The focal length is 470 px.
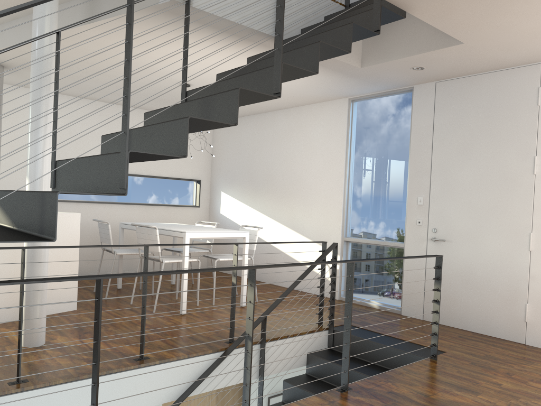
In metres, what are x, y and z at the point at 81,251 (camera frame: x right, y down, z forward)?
(-2.35, 0.45, 5.84)

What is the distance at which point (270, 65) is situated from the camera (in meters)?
2.65

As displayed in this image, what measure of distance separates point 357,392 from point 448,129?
2634 millimetres

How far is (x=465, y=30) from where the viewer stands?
10.1ft

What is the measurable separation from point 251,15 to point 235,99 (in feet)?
4.72

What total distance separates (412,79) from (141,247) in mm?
2925

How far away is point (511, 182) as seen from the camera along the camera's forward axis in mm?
3766

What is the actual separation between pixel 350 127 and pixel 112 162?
3.64 meters

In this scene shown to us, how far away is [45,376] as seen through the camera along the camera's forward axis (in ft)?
8.34

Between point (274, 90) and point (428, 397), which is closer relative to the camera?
point (274, 90)

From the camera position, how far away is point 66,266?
3976 mm

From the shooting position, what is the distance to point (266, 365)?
3459 mm

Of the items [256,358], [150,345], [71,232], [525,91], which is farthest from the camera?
[71,232]

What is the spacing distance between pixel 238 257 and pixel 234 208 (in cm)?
191

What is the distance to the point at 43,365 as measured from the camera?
2.72 metres

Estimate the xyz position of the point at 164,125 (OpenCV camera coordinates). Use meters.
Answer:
(-0.46, -0.39, 2.04)

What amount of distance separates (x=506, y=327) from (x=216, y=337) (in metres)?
2.31

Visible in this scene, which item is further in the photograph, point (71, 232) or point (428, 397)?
point (71, 232)

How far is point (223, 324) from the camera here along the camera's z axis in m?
3.83

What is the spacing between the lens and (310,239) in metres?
5.44

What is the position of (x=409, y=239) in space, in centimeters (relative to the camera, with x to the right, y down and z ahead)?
(132, 23, 446)

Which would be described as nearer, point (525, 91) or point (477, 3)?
point (477, 3)

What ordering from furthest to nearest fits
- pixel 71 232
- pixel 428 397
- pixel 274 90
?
pixel 71 232 → pixel 428 397 → pixel 274 90
